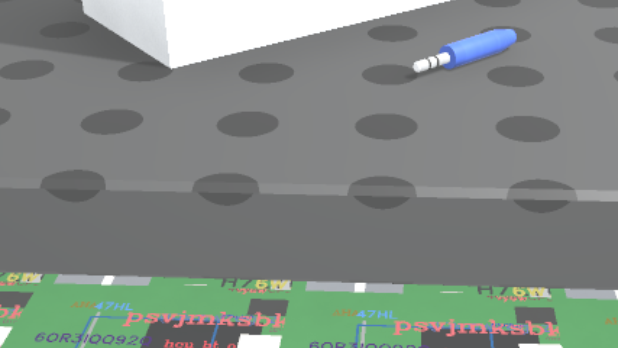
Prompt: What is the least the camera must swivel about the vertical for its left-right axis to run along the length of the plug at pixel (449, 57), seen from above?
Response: Approx. 37 deg.

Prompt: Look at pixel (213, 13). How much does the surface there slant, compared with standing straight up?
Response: Approx. 0 deg.

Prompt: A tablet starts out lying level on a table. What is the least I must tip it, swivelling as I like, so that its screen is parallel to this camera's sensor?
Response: Approx. 63 deg.

